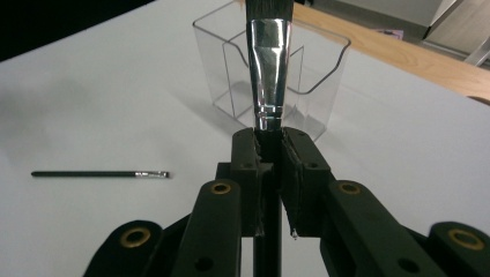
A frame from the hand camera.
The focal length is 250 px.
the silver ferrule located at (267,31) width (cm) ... 1.3
